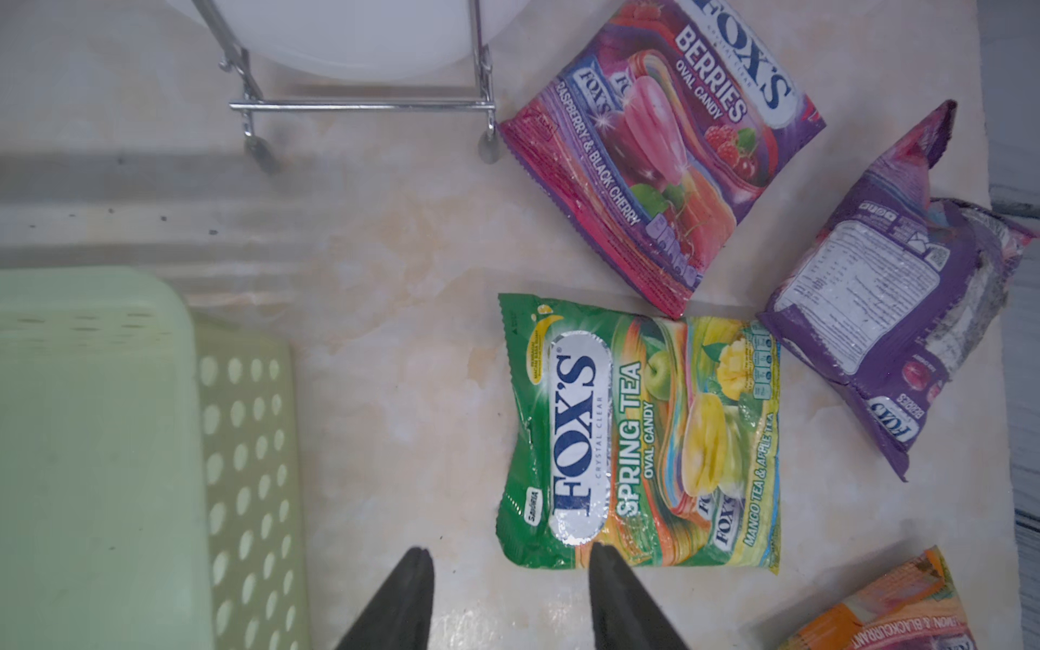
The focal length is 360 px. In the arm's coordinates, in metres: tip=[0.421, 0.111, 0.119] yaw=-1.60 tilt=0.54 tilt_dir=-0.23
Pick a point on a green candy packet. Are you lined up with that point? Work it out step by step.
Green candy packet: pixel (644, 468)
Where the gripper would land: (491, 457)
Offset right in the image ~ 0.080 m
Offset up in the image ~ -0.003 m
Image right, in the arm's axes = (cos(yaw), sin(yaw)) = (cos(-1.60), sin(-1.60)) = (-0.029, -1.000)
Image up, in the arm's axes = (-sin(yaw), cos(yaw)) = (1.000, -0.029)
Move = offset right * image right + offset up * image up = 0.080 * (-0.029, -1.000) + (-0.003) * (1.000, -0.029) = (-0.005, -0.080) m
Goal = tip + move = (0.421, 0.111) + (-0.005, -0.080) = (0.416, 0.031) m
Distance to move = sqrt((-0.005)**2 + (-0.080)**2) = 0.080 m
Lined up (within 0.02 m)? 0.080 >= 0.02, so no
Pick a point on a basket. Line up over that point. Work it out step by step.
Basket: pixel (153, 524)
Where the gripper would land: (491, 457)
Offset right in the image ~ -0.155 m
Offset up in the image ~ -0.021 m
Image right, in the arm's axes = (cos(yaw), sin(yaw)) = (cos(-1.60), sin(-1.60)) = (-0.029, -1.000)
Image up, in the arm's axes = (-sin(yaw), cos(yaw)) = (1.000, -0.029)
Move = offset right * image right + offset up * image up = -0.155 * (-0.029, -1.000) + (-0.021) * (1.000, -0.029) = (-0.017, 0.156) m
Goal = tip + move = (0.421, 0.111) + (-0.017, 0.156) = (0.404, 0.267) m
Distance to move = sqrt((-0.017)**2 + 0.156**2) = 0.157 m
Already lined up (within 0.02 m)? 0.157 >= 0.02, so no
